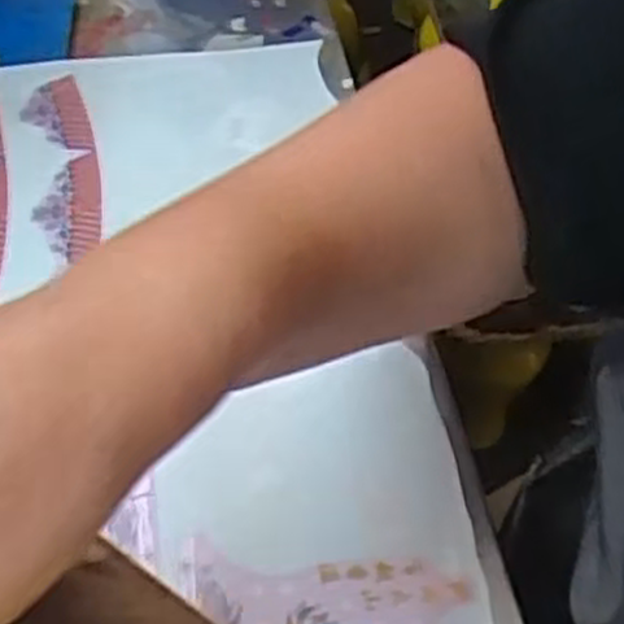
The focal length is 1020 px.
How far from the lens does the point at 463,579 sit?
0.400 metres

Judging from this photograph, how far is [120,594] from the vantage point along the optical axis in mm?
247

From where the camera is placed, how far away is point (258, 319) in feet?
0.814

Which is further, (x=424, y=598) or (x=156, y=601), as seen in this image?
(x=424, y=598)

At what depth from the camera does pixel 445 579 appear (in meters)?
0.400

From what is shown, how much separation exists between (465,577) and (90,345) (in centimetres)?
22.7

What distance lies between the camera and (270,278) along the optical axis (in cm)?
25.3

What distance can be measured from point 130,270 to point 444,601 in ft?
0.696

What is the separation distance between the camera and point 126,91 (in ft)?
1.906

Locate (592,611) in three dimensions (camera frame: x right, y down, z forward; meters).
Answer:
(0.079, 0.084, 0.308)

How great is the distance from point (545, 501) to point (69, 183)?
0.282m

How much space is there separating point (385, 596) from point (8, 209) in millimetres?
274

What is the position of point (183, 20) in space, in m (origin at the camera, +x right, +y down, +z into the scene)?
(-0.081, -0.185, 0.626)

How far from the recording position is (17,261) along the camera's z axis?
497 mm

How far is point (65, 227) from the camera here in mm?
511

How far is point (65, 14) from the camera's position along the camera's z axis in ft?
2.042

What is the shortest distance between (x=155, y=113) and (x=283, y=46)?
0.092 m

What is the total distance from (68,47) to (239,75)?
10.8 cm

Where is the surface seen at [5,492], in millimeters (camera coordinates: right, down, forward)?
(-59, 34, 199)
